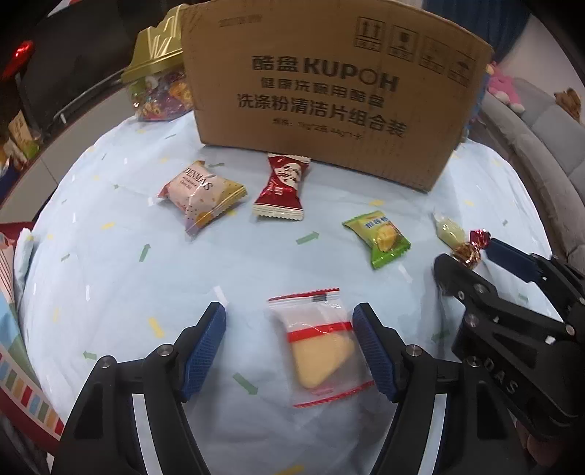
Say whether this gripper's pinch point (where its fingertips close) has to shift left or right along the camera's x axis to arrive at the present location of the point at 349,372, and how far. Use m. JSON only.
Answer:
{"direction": "right", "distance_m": 0.032}

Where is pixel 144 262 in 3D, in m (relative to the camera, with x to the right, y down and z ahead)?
(-0.103, 0.010, 0.136)

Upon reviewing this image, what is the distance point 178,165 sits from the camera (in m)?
0.192

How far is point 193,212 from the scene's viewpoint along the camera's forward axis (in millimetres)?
137

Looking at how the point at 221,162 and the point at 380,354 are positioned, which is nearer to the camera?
the point at 380,354

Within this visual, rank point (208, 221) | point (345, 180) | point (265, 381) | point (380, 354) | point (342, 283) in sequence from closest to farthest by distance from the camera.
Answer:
1. point (380, 354)
2. point (265, 381)
3. point (342, 283)
4. point (208, 221)
5. point (345, 180)

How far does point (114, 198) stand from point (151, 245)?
0.093m

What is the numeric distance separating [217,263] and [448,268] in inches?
5.71

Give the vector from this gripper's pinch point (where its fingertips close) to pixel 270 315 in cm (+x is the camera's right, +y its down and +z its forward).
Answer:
(-1.1, 0.2, -1.0)

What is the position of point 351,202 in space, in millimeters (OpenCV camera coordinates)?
(47, -35, 166)

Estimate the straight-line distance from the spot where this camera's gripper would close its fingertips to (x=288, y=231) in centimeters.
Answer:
5.0

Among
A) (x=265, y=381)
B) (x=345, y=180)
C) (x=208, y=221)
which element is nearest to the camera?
(x=265, y=381)

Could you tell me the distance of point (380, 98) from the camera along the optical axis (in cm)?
12.1

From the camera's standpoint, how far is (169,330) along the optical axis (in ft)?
0.369

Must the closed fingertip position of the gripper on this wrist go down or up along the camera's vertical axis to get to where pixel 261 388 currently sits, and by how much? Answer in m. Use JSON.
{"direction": "down", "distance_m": 0.037}

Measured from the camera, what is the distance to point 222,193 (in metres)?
0.145

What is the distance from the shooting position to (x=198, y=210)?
0.138 meters

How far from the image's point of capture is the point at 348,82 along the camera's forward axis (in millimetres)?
119

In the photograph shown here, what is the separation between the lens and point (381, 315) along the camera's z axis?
12.0 centimetres

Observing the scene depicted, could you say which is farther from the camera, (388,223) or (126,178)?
(126,178)

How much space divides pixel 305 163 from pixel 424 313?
0.143 metres

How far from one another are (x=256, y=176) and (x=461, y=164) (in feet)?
0.848

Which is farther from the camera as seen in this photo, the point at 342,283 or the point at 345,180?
the point at 345,180

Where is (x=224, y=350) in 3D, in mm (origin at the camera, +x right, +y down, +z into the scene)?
(-35, 55, 109)

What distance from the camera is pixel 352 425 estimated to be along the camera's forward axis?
0.087 metres

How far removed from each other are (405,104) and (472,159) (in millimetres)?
215

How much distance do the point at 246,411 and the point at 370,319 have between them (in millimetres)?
78
